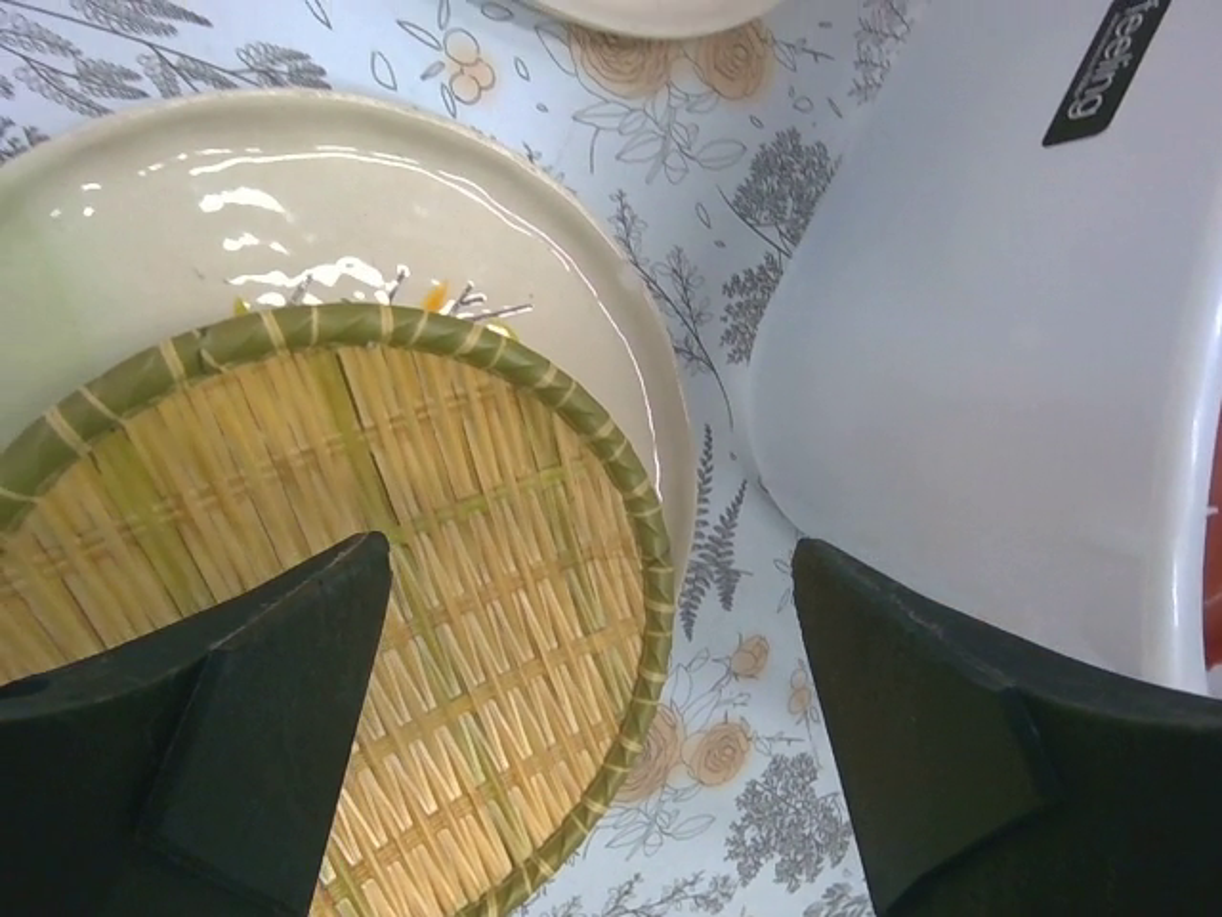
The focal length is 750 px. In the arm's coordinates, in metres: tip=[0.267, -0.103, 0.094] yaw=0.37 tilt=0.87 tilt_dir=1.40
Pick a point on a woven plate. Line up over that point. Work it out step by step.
Woven plate: pixel (260, 438)
Going straight down, the gripper lands at: (479, 504)
Error right in the picture: about -0.052 m
Error up in the picture: about 0.021 m
Picture right, in the arm's axes = (cos(yaw), sin(yaw)) = (cos(0.37), sin(0.37)) = (0.932, 0.362)
Picture up, in the arm's axes = (-sin(yaw), cos(yaw)) = (-0.362, 0.932)
Move = error right * picture right + error up * picture up = -0.052 * (0.932, 0.362) + 0.021 * (-0.362, 0.932) = (-0.056, 0.001) m
Goal = tip + move = (0.267, -0.103) + (-0.056, 0.001) = (0.211, -0.102) m
Length of the move = sqrt((-0.056)^2 + 0.001^2) = 0.056 m
Lined up before the move (within 0.02 m)? 0.056 >= 0.02, so no
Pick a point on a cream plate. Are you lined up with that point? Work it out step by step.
Cream plate: pixel (172, 211)
Going straight down, the gripper lands at: (479, 504)
Error right in the picture: about -0.066 m
Error up in the picture: about 0.071 m
Picture right, in the arm's axes = (cos(yaw), sin(yaw)) = (cos(0.37), sin(0.37)) = (0.932, 0.362)
Picture up, in the arm's axes = (-sin(yaw), cos(yaw)) = (-0.362, 0.932)
Move = error right * picture right + error up * picture up = -0.066 * (0.932, 0.362) + 0.071 * (-0.362, 0.932) = (-0.087, 0.042) m
Goal = tip + move = (0.267, -0.103) + (-0.087, 0.042) = (0.180, -0.061) m
Length of the move = sqrt((-0.087)^2 + 0.042^2) = 0.097 m
Lined up (within 0.02 m)? 0.097 >= 0.02, so no
